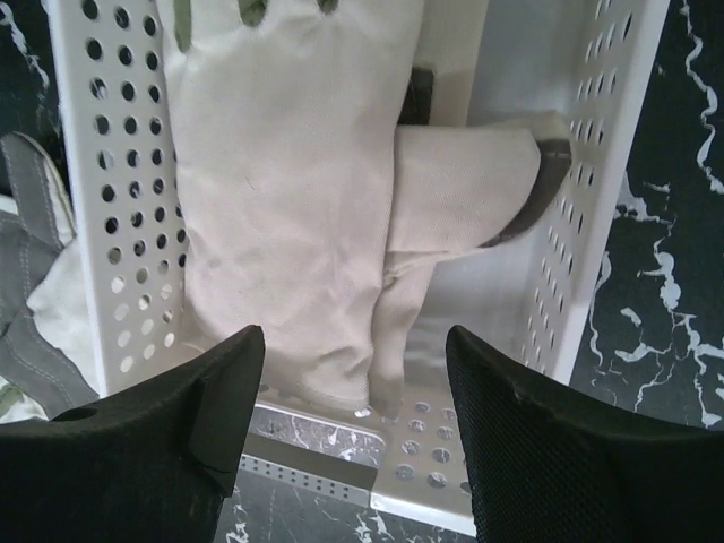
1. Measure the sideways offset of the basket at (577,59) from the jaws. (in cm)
From here, 9.5cm right.
